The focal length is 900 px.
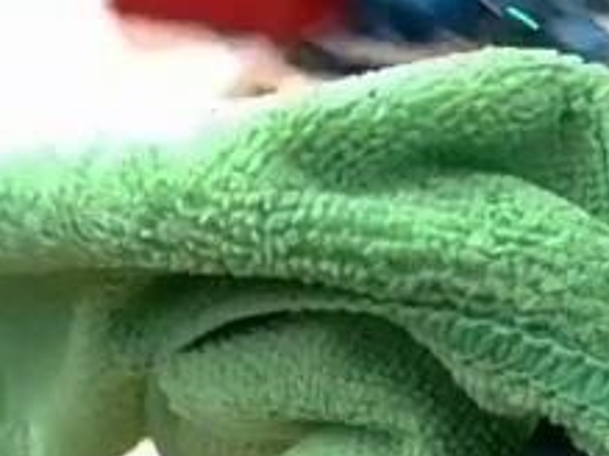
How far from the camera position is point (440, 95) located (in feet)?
0.331

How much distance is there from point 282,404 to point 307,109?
0.038 metres

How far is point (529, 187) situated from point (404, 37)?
1826mm

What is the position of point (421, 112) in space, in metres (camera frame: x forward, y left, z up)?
(0.101, -0.013, 0.013)

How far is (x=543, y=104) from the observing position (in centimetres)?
10.0

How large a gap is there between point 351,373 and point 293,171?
1.00 inches

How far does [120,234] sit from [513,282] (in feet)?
0.155

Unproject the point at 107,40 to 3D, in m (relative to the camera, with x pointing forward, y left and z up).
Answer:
(1.753, 0.331, 0.327)

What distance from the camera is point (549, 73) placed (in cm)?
9.9

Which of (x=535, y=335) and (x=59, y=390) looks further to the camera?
(x=59, y=390)

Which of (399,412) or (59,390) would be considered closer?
(399,412)

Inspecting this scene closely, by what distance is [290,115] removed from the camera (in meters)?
0.106

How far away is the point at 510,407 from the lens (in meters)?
0.093

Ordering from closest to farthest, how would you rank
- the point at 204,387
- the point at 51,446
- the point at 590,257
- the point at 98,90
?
the point at 590,257, the point at 204,387, the point at 51,446, the point at 98,90

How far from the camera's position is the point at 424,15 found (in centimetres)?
187.2

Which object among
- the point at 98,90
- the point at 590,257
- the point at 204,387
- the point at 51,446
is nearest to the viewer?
the point at 590,257

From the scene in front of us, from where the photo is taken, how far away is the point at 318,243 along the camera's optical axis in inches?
3.99

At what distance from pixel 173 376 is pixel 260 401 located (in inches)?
0.62

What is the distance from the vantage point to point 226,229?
0.347 ft

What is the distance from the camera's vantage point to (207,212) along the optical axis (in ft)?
0.350

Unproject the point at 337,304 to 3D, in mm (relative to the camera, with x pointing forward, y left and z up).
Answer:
(105, -4, -9)

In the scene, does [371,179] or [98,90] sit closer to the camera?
[371,179]
